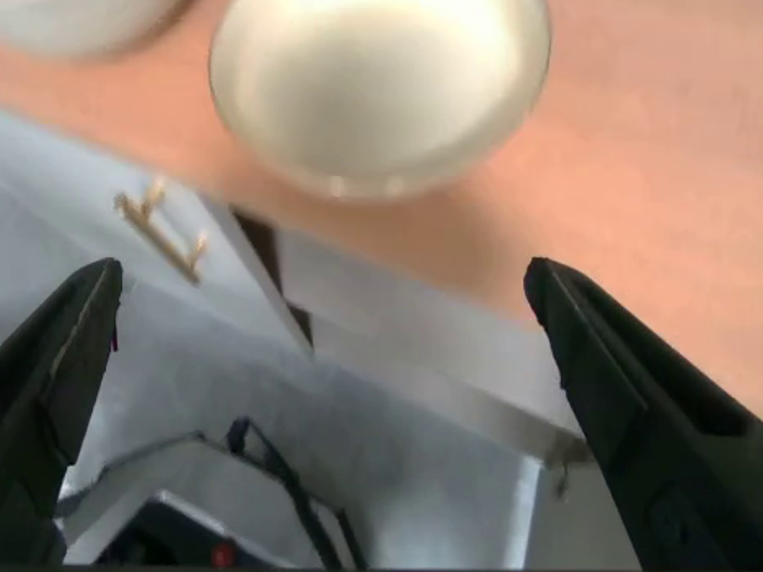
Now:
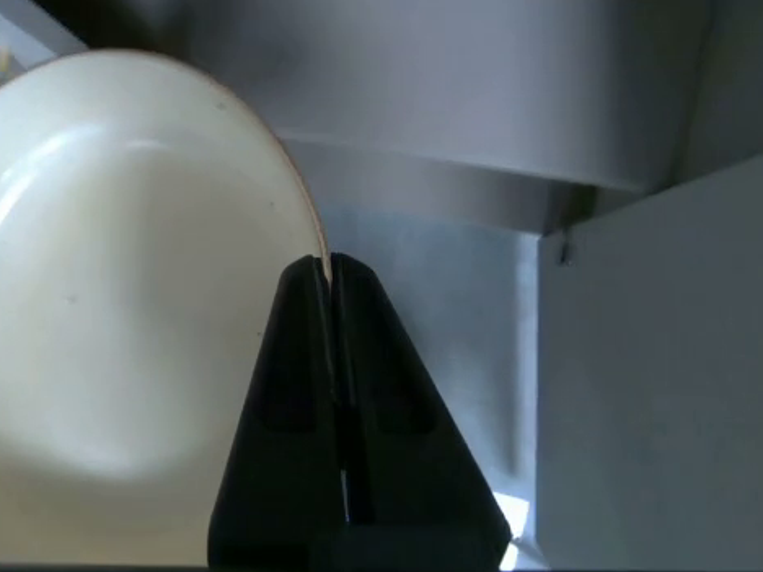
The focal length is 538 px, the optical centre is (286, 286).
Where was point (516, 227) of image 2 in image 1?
[523, 449]
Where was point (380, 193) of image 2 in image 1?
[411, 383]
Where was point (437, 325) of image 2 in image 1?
[435, 518]
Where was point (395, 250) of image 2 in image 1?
[412, 437]
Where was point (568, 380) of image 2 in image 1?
out of view
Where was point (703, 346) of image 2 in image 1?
out of view
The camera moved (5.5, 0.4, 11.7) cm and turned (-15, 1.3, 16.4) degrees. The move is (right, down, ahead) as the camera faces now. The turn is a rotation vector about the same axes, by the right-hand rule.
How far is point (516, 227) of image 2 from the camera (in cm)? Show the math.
Match in image 1: (523, 449)
Lens distortion: small
With the camera's turn undone = (523, 449) rotated by (15, -1.3, -16.4) degrees = (518, 236)
Disparity in y = 236 - 227 = 9 px, too small to triangulate
Depth ≈ 75.6 cm
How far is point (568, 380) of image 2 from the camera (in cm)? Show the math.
Match in image 1: out of view, so can't triangulate
Depth ≈ 54.8 cm
